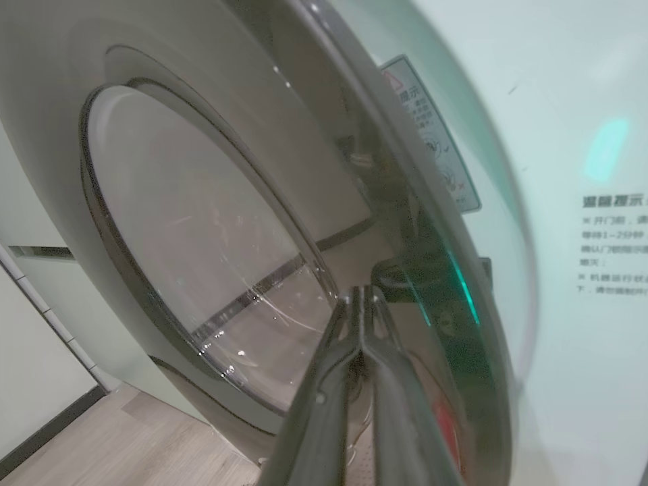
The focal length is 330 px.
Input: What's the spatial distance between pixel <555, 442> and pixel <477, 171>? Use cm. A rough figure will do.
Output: Going straight from pixel <555, 442> to pixel <477, 171> covers 19 cm.
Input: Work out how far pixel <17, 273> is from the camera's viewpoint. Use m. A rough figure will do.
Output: Pixel <17, 273> sits 0.97 m from the camera.
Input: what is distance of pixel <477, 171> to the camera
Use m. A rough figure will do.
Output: From the lens, pixel <477, 171> is about 0.16 m away.
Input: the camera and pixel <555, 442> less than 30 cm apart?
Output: yes
